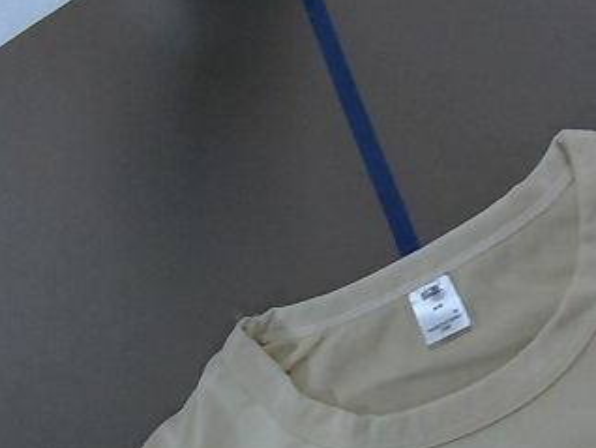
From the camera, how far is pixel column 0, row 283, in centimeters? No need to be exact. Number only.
49
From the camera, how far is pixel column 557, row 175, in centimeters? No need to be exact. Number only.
35
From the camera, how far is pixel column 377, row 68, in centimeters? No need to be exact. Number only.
40
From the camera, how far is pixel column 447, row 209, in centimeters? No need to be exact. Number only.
38
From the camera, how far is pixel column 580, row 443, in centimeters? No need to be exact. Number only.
33
